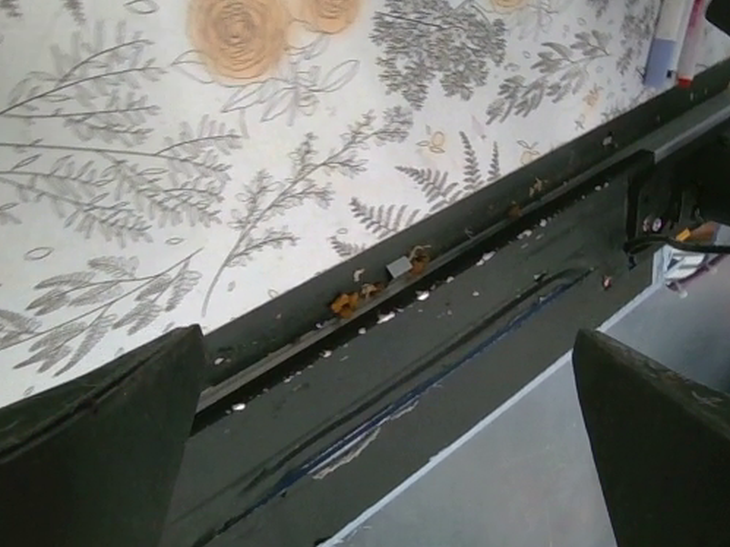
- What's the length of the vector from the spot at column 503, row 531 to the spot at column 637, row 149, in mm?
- Around 312 millimeters.
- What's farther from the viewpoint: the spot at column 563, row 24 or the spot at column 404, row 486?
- The spot at column 404, row 486.
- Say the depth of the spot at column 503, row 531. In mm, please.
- Around 499 millimeters.
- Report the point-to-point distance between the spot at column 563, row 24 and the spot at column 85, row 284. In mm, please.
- Around 274 millimeters.
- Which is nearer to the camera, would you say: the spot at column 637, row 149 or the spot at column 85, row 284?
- The spot at column 85, row 284.
